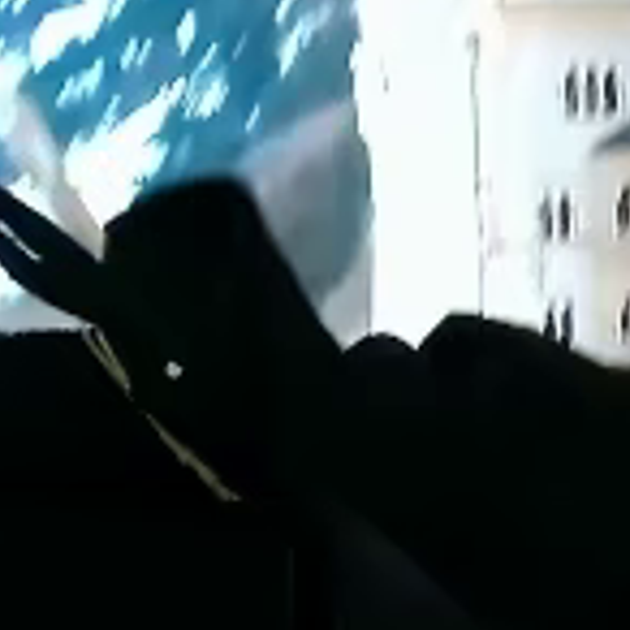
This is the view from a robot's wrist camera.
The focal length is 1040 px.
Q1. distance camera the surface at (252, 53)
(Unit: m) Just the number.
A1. 0.318

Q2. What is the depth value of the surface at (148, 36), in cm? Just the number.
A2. 30.9

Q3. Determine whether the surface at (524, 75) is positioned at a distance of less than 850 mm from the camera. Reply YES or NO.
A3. YES.

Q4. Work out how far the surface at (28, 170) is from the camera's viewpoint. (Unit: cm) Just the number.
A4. 30.3

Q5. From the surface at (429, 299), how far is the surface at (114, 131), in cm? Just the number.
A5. 11.5

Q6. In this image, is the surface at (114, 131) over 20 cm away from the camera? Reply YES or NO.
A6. YES.

